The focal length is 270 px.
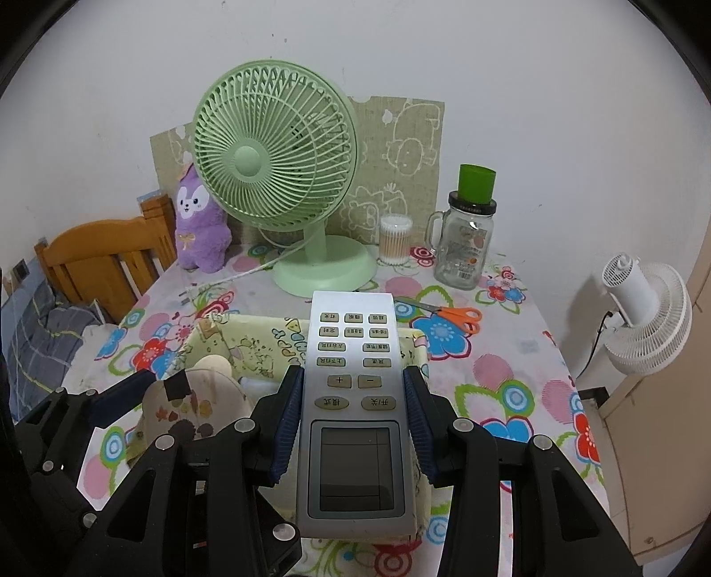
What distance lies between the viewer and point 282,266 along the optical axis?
439 millimetres

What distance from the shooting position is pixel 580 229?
1.467 feet

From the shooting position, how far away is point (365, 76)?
13.12 inches

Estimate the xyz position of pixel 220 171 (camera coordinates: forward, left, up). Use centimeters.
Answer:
(26.5, 15.5, 15.6)

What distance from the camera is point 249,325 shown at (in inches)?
8.90

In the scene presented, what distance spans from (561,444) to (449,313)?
0.234m

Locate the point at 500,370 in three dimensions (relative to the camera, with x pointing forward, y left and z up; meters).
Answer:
(0.288, -0.176, -0.080)

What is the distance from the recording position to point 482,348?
316 mm

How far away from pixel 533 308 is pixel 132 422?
1.933ft

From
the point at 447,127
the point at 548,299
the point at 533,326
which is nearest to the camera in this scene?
the point at 533,326

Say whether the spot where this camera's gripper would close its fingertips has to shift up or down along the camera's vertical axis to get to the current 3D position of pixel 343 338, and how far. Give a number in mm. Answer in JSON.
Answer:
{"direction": "up", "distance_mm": 20}

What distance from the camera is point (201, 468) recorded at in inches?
2.44

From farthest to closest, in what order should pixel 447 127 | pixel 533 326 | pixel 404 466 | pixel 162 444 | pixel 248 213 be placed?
pixel 447 127
pixel 533 326
pixel 248 213
pixel 404 466
pixel 162 444

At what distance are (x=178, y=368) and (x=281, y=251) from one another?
370mm

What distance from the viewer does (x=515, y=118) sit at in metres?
0.341

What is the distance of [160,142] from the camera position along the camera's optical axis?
1.320ft

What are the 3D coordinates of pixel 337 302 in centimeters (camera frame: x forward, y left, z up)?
(14.3, 0.8, 0.1)

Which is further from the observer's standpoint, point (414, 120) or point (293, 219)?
point (414, 120)

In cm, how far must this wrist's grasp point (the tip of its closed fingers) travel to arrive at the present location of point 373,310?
3.6

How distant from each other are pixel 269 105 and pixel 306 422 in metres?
0.272

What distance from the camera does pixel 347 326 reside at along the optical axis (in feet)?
0.437

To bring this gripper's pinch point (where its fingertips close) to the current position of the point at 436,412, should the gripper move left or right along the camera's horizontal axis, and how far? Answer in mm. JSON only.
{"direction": "right", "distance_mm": 27}

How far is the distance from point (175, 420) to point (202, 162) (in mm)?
303

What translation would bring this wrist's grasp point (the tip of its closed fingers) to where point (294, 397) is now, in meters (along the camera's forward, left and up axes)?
(-0.030, 0.024, 0.001)

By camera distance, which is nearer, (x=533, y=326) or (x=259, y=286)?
(x=533, y=326)

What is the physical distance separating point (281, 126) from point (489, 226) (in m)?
0.299

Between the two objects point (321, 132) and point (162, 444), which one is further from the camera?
point (321, 132)
